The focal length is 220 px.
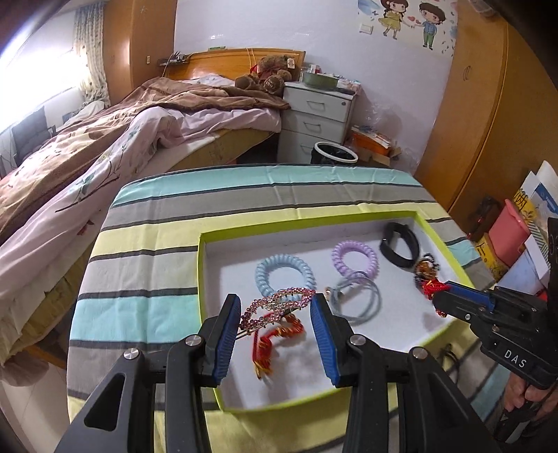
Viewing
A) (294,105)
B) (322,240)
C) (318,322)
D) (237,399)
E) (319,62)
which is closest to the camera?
(318,322)

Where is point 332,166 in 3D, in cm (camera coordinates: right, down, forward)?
(10.1, -14.0, 36.0)

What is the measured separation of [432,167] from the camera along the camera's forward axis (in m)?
1.019

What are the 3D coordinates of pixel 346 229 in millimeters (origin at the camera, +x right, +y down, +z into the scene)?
(79, -17, 235)

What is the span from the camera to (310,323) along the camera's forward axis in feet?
0.556

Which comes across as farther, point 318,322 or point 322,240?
point 322,240

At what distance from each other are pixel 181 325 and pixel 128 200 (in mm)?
219

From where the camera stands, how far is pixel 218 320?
9.1cm

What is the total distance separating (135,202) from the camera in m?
0.256

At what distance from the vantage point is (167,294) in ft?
0.568

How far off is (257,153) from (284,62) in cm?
70.5

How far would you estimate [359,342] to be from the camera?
0.073 metres

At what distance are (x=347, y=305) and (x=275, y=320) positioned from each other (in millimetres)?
93

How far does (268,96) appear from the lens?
3.463ft

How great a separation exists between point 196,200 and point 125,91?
7.577 feet

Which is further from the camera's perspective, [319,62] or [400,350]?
[319,62]

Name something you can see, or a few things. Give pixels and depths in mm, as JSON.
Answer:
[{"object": "pink rhinestone hair clip", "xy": [275, 301], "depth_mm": 128}, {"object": "striped cloth", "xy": [146, 251], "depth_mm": 201}]

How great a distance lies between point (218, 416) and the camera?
111 mm
